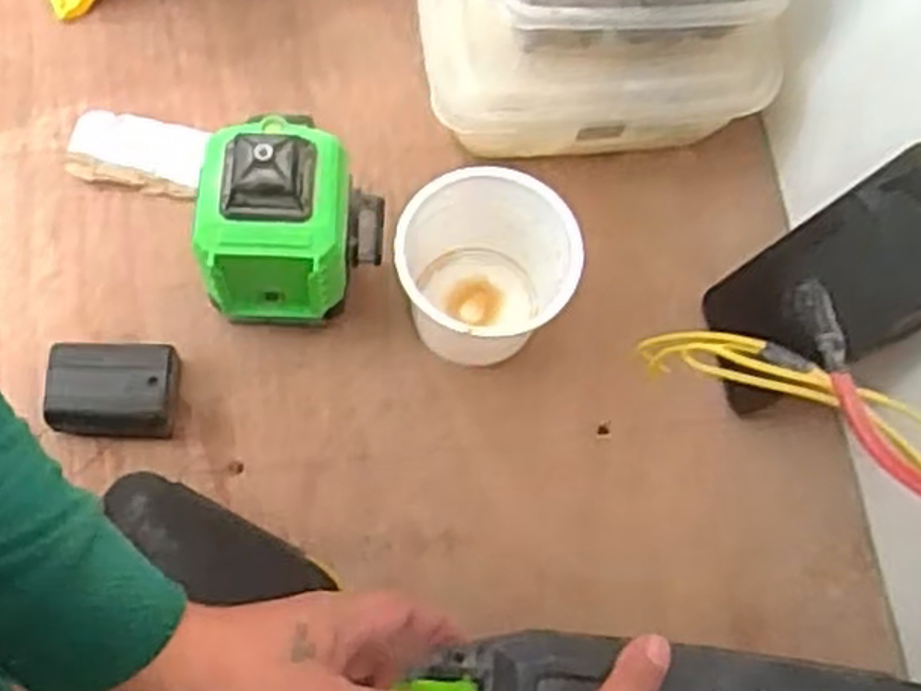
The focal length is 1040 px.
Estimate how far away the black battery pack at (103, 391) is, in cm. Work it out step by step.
Endpoints: (43, 392), (178, 392)
True size: about 7.7 cm
Size in the image = 178 - 43 = 135 px
Distance = focal length * true size / size in the image = 1040 * 7.7 / 135 = 59.3 cm
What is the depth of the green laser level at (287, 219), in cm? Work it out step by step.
Endpoints: (287, 115), (287, 323)
True size: about 11.4 cm
Size in the image = 323 - 115 = 208 px
Distance = focal length * true size / size in the image = 1040 * 11.4 / 208 = 57.0 cm
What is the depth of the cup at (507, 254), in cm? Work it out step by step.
Endpoints: (488, 165), (488, 367)
True size: about 11.3 cm
Size in the image = 367 - 165 = 202 px
Distance = focal length * true size / size in the image = 1040 * 11.3 / 202 = 58.2 cm
